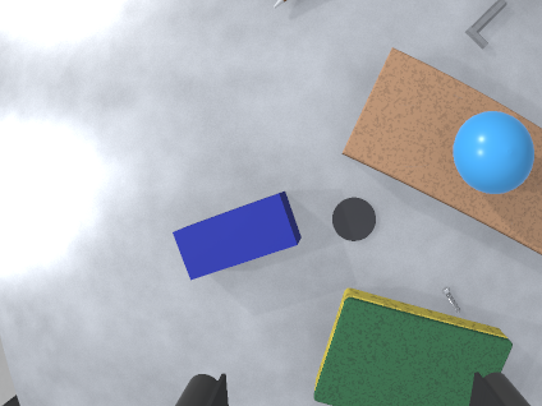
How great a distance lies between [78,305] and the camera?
0.27 m

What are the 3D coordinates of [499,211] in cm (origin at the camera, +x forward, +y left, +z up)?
(19.7, -11.9, -0.3)

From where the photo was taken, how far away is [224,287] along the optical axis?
254mm

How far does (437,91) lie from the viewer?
0.20 m

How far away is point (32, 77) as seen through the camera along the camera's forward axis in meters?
0.27

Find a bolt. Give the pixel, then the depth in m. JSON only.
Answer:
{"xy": [450, 298], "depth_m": 0.228}

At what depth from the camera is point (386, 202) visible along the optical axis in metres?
0.23

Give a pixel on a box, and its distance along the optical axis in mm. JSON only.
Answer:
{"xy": [422, 157], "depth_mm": 202}

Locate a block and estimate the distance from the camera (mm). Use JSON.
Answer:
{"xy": [238, 235], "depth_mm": 225}

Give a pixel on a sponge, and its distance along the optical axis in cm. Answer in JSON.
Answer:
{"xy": [405, 361], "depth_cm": 21.5}

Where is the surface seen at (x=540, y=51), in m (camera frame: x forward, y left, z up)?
(0.209, -0.161, 0.098)

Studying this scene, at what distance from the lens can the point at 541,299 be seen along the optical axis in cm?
22.2

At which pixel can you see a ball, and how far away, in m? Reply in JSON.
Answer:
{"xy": [494, 152], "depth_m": 0.160}

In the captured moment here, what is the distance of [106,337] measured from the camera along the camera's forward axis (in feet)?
0.90

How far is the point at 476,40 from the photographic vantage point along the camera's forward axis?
213mm

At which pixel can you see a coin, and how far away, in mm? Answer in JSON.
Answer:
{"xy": [353, 218], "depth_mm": 236}

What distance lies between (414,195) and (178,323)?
0.552ft

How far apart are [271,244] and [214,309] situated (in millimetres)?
67
